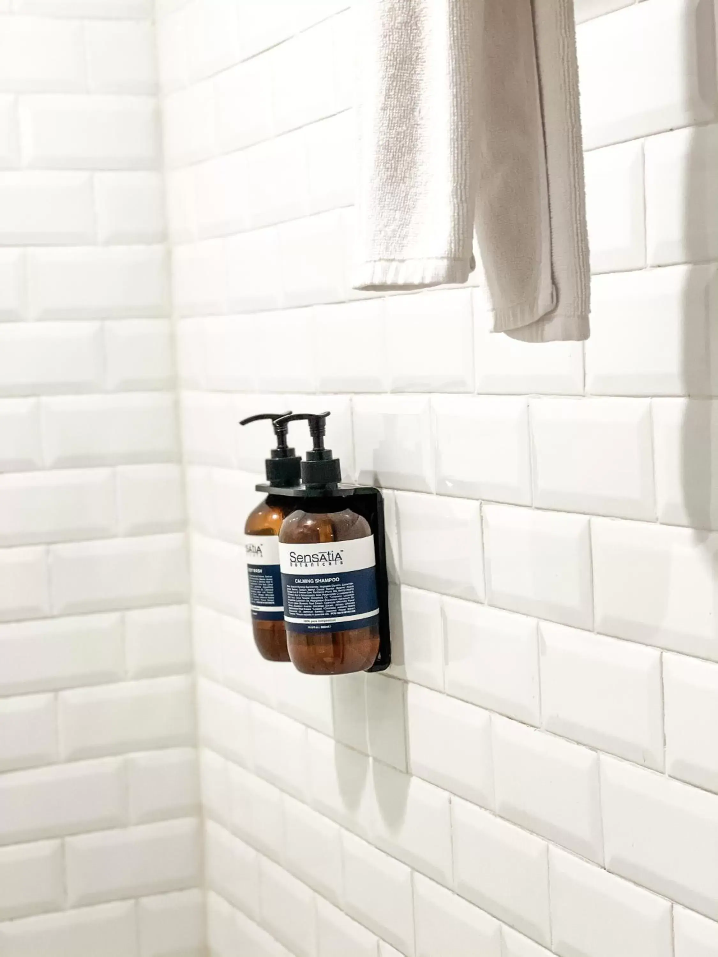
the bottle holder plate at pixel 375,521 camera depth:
1.5 m.
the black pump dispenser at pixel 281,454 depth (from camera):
1.5 m.
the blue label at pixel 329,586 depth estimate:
1.4 m.
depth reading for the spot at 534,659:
1.3 m.
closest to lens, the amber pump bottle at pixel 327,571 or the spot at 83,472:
The amber pump bottle at pixel 327,571.
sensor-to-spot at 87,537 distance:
1.8 m.
